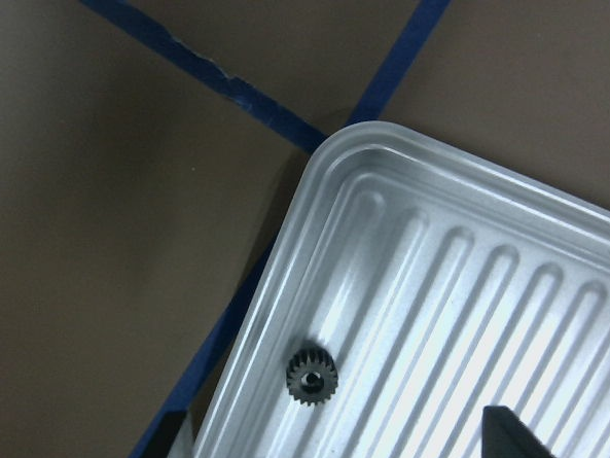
From the fingertips, the distance to the ribbed metal tray at [459, 285] comes to 8 centimeters.
The fingertips would draw even with the bearing gear at [311, 367] after a forward move of 3 centimeters.
